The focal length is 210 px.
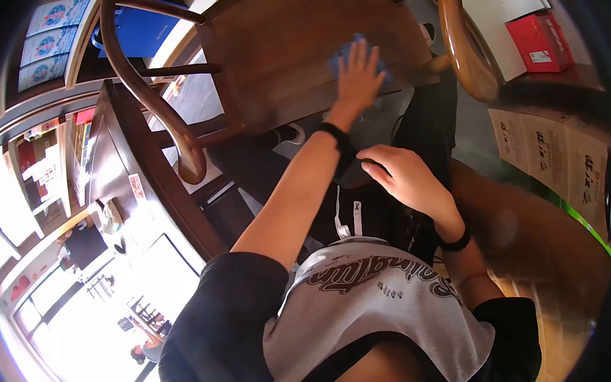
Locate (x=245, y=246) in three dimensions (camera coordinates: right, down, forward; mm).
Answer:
(-63, 58, 211)

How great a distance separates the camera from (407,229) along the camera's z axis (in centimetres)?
34.2

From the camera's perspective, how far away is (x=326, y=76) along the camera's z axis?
1.474 ft

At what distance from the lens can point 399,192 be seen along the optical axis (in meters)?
0.265

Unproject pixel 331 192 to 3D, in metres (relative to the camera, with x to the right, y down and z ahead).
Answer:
(0.055, 0.003, 0.454)

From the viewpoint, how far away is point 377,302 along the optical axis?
0.543 ft

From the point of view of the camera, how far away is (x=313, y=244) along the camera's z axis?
0.375 metres

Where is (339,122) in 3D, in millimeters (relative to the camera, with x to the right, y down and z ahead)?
(58, -117, 345)

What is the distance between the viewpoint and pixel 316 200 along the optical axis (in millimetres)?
293

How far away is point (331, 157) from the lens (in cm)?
32.2

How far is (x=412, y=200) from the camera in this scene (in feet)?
0.841

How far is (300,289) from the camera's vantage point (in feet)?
0.653
